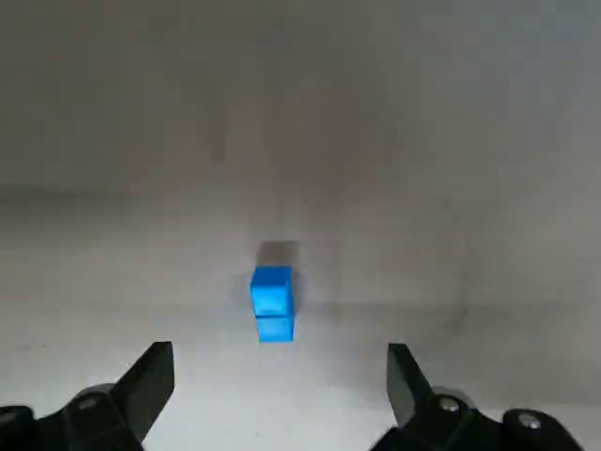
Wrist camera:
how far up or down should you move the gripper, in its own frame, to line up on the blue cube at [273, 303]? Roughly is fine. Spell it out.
up by one centimetre
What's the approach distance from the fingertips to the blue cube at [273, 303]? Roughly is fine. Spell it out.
three centimetres
